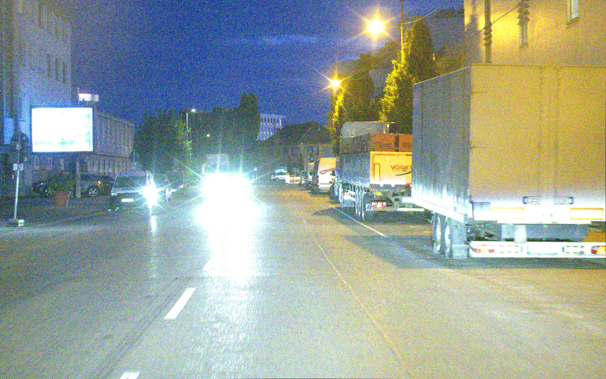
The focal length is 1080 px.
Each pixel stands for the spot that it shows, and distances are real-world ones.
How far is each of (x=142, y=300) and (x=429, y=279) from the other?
4.53m

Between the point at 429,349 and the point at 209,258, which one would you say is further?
the point at 209,258

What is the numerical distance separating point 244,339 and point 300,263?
8.55 metres

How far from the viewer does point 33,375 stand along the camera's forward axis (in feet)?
26.6

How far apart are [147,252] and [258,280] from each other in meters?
6.81

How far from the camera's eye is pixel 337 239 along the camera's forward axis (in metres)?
25.1

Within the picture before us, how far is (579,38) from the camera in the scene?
113 feet

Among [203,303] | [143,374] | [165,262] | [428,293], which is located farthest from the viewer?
[165,262]

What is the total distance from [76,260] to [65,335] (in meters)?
9.94

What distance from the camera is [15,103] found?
60.5 meters

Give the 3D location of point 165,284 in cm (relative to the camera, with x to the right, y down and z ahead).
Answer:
(-184, 134, 1474)

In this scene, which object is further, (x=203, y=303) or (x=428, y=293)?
(x=428, y=293)

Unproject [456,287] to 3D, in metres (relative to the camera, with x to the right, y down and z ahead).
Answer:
(2.06, 1.34, 14.36)

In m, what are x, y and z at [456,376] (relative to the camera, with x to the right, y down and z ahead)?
(1.16, 1.41, 8.01)

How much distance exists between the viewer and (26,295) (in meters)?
13.9

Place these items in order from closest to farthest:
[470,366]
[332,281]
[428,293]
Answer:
1. [470,366]
2. [428,293]
3. [332,281]

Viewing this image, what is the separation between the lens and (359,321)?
36.2 feet

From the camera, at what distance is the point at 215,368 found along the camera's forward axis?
842 cm

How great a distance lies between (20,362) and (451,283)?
7.53 m

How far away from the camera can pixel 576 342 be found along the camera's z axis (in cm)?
980

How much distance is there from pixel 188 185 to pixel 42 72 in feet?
43.7

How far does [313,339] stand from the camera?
9.73 meters

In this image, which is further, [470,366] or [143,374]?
[470,366]
